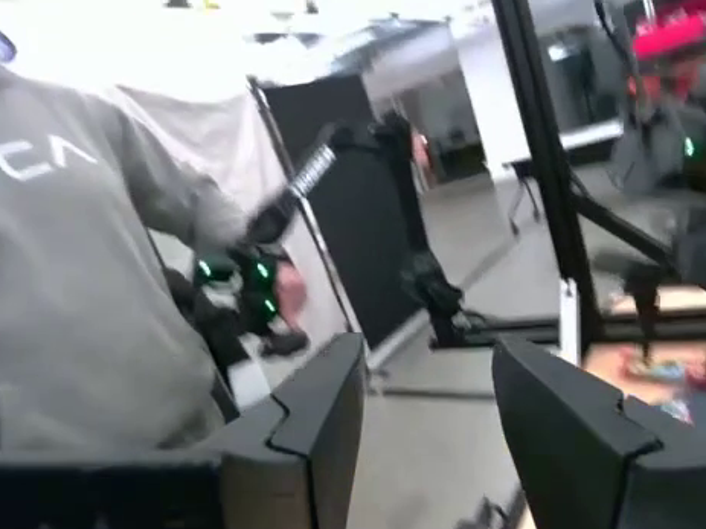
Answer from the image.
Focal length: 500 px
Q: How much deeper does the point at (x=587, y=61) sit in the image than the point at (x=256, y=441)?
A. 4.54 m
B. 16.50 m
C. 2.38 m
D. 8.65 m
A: A
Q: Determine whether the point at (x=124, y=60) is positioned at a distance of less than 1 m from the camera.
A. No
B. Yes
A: A
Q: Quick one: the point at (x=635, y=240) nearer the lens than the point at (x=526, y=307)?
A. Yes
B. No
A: A
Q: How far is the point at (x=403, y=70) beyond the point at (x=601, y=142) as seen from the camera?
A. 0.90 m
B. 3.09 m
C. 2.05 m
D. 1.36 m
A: A
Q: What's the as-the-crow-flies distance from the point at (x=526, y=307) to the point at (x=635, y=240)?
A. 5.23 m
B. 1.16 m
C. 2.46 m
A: C
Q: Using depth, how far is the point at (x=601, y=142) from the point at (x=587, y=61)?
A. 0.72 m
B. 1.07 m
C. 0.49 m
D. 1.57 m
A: B
